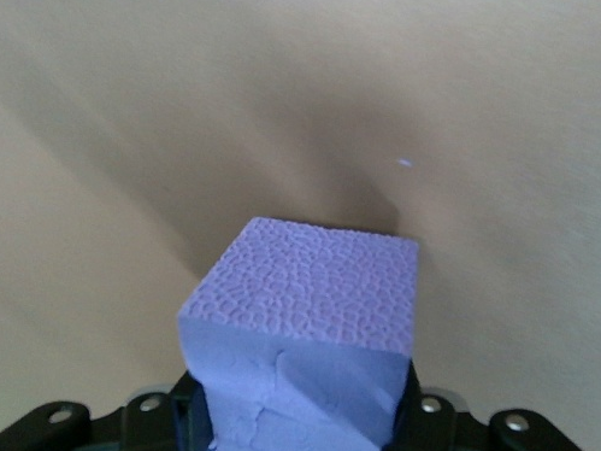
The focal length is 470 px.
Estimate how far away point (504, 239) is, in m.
0.164
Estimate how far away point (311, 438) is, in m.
0.125
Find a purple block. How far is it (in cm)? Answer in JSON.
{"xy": [296, 327], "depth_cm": 11.6}
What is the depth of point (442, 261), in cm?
17.3
